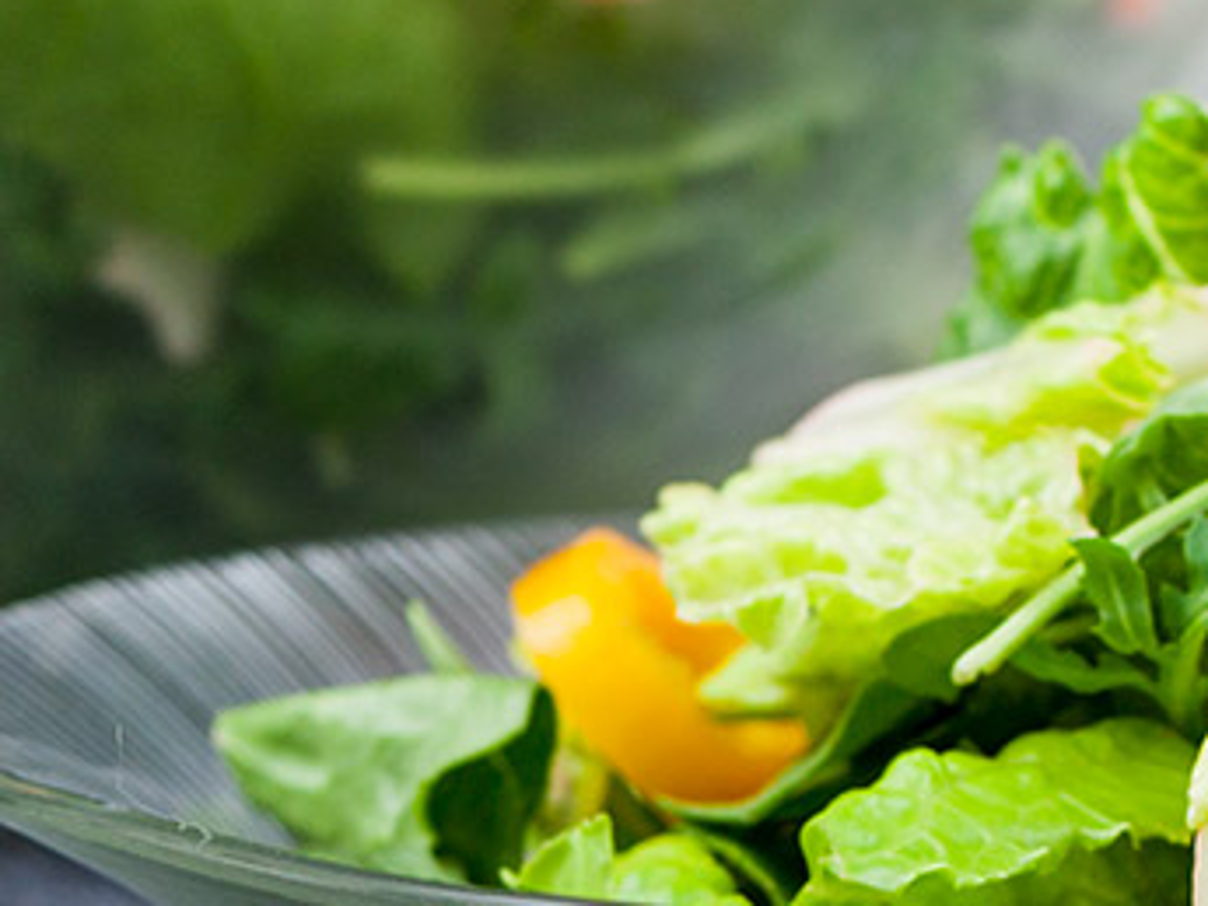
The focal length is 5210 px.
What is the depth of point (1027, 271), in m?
0.46
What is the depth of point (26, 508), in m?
0.53
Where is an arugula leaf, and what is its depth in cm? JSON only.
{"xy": [1017, 844], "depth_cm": 39.3}
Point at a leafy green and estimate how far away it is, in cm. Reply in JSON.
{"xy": [940, 487], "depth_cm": 43.0}
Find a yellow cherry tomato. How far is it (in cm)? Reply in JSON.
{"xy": [642, 673], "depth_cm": 44.6}
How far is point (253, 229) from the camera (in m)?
0.51
